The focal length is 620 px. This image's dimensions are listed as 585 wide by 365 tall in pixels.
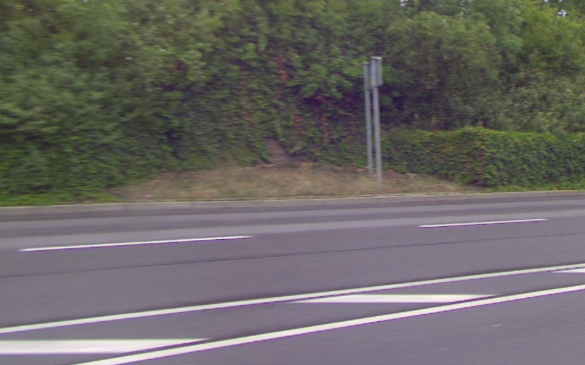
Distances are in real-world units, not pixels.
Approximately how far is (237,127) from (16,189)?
5363 millimetres

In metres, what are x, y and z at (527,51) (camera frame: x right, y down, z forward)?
(7.00, -3.76, 17.87)

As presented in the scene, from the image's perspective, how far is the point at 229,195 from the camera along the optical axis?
12.5 meters

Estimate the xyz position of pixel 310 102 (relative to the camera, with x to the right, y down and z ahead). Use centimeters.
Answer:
(48, -198, 1573)

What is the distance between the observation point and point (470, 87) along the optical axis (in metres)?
16.8

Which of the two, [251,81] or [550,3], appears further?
[550,3]

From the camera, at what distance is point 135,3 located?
47.3ft

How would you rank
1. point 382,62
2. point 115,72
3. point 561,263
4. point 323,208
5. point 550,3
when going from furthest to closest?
1. point 550,3
2. point 382,62
3. point 115,72
4. point 323,208
5. point 561,263

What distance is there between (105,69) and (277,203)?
4.75m

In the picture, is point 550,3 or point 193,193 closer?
point 193,193

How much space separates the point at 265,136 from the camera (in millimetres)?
15279

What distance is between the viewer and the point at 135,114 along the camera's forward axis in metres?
13.6

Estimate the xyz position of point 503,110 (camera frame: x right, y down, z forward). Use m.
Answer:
(5.88, -1.92, 16.89)

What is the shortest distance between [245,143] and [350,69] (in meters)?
3.33

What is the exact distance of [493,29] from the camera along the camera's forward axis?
58.0 ft

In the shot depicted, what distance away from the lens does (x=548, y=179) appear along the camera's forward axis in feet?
54.1

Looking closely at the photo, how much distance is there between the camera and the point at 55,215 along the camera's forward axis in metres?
10.2

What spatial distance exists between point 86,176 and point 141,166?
66.5 inches

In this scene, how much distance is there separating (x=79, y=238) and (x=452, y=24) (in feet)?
36.1

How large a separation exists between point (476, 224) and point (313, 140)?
6.43m

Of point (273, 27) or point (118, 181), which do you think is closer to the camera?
point (118, 181)

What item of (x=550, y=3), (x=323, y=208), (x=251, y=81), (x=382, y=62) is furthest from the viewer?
(x=550, y=3)

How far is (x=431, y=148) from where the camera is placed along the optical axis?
16201mm
